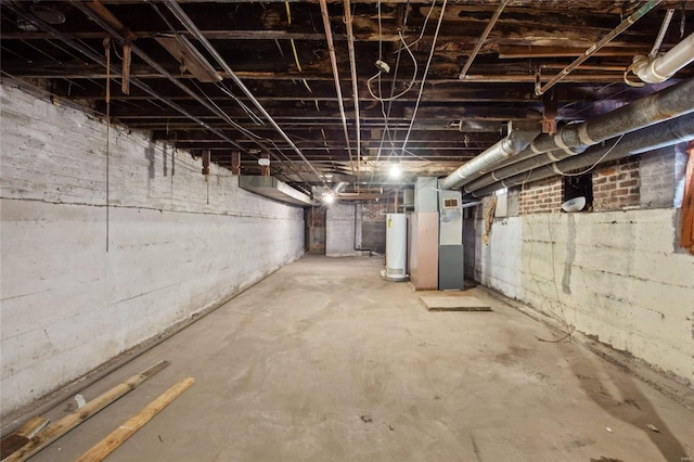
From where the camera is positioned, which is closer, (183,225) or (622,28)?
(622,28)

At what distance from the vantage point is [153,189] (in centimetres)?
320

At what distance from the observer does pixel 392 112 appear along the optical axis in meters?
2.55

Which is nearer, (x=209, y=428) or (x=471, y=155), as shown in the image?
(x=209, y=428)

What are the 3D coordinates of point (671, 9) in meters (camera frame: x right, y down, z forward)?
(1.40, -0.95, 1.31)

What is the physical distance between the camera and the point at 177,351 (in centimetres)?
286

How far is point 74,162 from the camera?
2.30m

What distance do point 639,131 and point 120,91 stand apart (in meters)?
3.85

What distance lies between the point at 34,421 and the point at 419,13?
10.4ft

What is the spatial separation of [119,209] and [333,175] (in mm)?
3410

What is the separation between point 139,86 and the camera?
1985 mm

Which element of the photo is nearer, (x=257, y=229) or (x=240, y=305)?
(x=240, y=305)

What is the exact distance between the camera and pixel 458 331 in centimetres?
342

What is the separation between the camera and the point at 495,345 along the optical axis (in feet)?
9.95

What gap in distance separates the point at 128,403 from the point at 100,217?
1.48 meters

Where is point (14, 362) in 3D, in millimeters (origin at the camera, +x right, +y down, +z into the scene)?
(-2074, 822, 1898)

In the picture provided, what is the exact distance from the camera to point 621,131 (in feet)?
6.78

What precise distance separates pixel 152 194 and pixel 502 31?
3.33 meters

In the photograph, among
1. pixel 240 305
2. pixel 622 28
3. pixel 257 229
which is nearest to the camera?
pixel 622 28

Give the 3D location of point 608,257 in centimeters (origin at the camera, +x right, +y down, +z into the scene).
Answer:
(250, 25, 290)

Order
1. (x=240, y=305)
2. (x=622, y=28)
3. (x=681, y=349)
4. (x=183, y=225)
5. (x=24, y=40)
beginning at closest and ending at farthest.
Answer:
1. (x=622, y=28)
2. (x=24, y=40)
3. (x=681, y=349)
4. (x=183, y=225)
5. (x=240, y=305)

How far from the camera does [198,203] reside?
4.09m

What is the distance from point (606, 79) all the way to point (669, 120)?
22.8 inches
